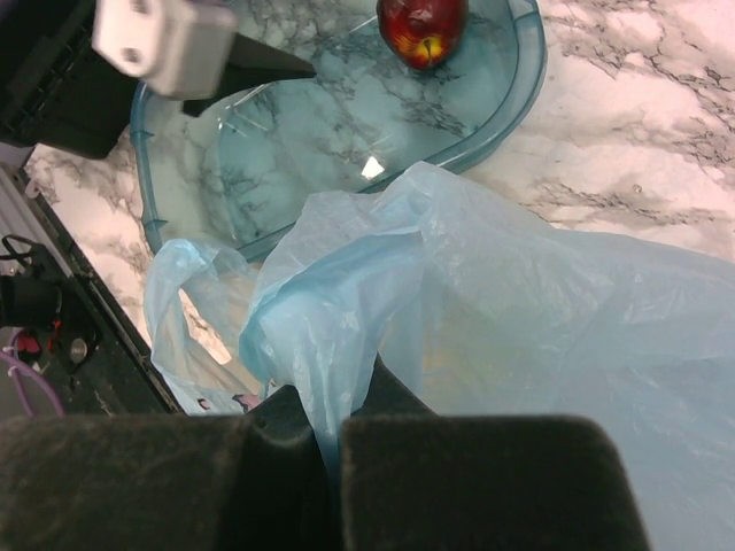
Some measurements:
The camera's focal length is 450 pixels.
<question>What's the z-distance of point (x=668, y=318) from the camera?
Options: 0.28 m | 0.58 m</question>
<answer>0.28 m</answer>
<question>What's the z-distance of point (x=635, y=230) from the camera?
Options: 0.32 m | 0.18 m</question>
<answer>0.32 m</answer>
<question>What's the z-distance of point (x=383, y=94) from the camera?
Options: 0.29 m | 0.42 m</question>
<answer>0.42 m</answer>
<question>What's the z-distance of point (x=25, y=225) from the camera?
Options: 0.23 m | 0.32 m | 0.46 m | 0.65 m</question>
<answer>0.65 m</answer>
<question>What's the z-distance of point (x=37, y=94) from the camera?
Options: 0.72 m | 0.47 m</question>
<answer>0.47 m</answer>
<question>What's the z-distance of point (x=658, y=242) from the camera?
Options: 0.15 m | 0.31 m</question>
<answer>0.31 m</answer>
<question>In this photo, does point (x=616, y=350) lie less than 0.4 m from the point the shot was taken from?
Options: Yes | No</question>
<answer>Yes</answer>
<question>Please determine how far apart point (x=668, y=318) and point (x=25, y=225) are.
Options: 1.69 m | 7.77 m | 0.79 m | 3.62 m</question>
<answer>0.79 m</answer>
